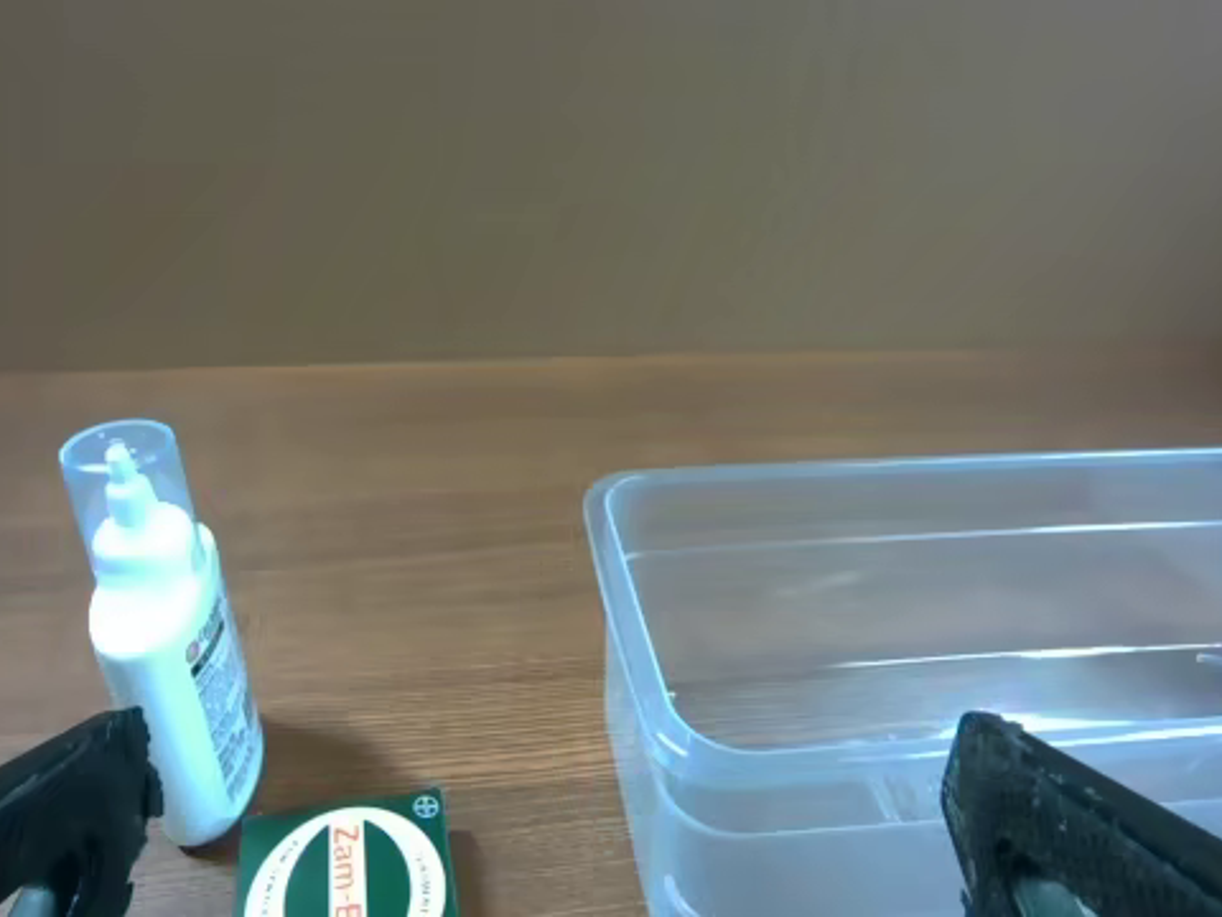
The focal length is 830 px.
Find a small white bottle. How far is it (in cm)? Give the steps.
Pixel: (159, 610)
Endpoints: (96, 648), (231, 614)
Apparent span = sqrt((231 - 96)^2 + (648 - 614)^2) = 139 px
Actual span ≈ 3.9 cm
Distance from the camera = focal length * actual span / apparent span = 830 * 3.9 / 139 = 23.3 cm
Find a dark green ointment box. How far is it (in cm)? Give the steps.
Pixel: (352, 857)
Endpoints: (240, 853), (449, 853)
Apparent span = 449 - 240 = 209 px
Actual span ≈ 6.1 cm
Distance from the camera = focal length * actual span / apparent span = 830 * 6.1 / 209 = 24.2 cm
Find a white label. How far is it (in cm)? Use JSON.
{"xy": [215, 648], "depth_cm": 24.9}
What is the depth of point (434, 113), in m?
0.52
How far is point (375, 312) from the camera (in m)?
0.58
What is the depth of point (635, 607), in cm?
23.5
